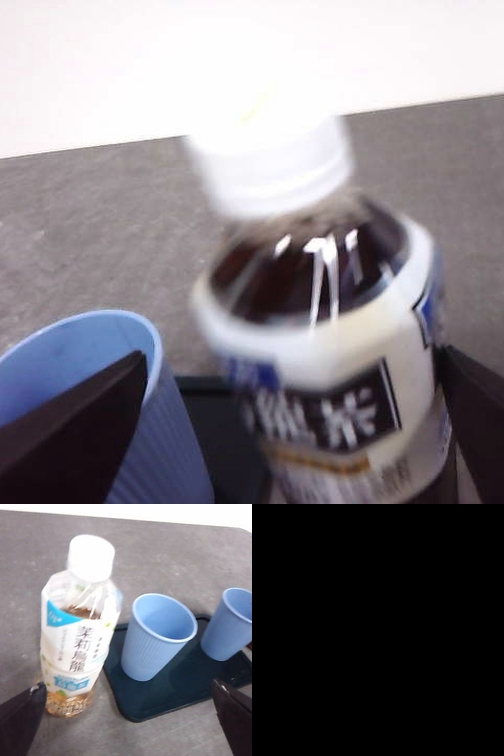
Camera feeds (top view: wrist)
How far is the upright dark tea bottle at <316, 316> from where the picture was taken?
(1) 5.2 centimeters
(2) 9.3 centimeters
2
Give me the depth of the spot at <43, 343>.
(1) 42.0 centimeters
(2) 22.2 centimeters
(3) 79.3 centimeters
2
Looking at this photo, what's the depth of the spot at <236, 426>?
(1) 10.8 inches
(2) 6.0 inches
1
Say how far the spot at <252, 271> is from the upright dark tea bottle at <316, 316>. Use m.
0.017 meters
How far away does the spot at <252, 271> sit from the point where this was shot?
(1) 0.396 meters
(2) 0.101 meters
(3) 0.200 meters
2
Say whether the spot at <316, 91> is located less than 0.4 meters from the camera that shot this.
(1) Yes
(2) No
2
